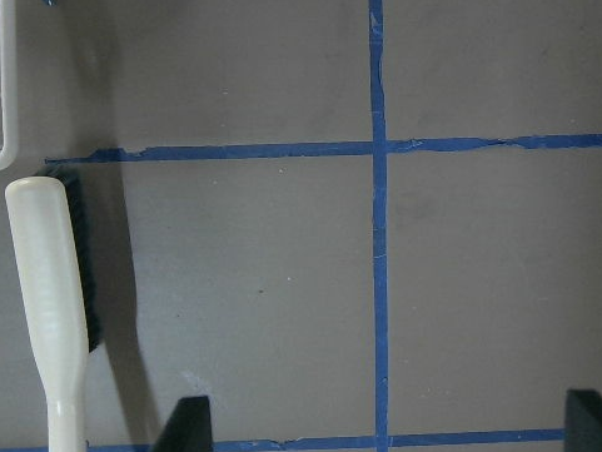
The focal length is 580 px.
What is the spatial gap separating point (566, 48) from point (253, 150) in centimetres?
24.3

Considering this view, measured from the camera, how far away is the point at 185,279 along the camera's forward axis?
18.03 inches

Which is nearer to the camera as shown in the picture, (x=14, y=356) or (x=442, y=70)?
(x=442, y=70)

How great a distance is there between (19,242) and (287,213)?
0.183 m

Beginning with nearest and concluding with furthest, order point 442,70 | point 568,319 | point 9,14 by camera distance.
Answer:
point 9,14
point 442,70
point 568,319

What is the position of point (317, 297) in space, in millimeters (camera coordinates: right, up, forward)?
(13, -55, 457)

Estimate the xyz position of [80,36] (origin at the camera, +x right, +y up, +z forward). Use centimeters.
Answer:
(-15.9, 13.7, 42.6)

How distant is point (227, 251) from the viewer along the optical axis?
17.80 inches

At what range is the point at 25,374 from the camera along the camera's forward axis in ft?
1.571

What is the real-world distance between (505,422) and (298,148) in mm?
277

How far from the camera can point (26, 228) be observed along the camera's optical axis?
0.398 meters

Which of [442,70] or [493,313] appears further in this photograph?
[493,313]

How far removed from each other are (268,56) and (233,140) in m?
0.067

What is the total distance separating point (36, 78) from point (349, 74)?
228 mm

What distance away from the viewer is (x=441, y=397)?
46.9 cm

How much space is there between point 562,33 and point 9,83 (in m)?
0.376

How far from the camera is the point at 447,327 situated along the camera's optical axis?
45.7 cm

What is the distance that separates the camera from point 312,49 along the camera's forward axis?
420 mm

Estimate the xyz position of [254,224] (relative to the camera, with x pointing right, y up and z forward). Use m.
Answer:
(-0.035, 0.001, 0.447)

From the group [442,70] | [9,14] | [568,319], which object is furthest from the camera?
[568,319]

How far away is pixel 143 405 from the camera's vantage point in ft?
1.574

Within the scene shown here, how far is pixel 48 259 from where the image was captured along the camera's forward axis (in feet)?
1.313
